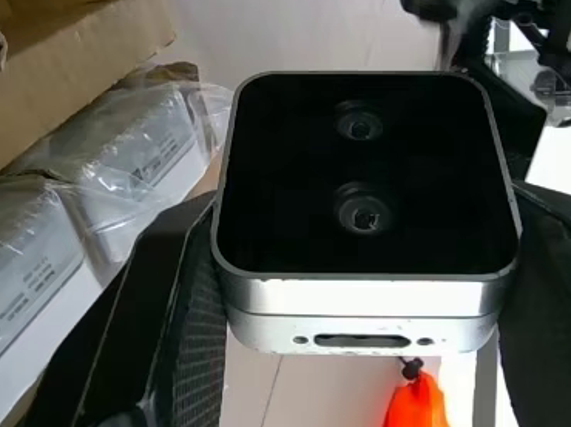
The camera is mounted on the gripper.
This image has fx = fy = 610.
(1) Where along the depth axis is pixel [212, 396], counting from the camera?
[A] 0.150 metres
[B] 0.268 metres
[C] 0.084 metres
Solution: [C]
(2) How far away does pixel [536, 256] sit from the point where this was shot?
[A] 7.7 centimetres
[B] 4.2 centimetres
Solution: [A]
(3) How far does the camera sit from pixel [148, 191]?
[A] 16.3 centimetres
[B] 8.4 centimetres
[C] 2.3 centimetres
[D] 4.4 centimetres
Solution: [A]
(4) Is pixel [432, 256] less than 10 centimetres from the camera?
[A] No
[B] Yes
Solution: [B]
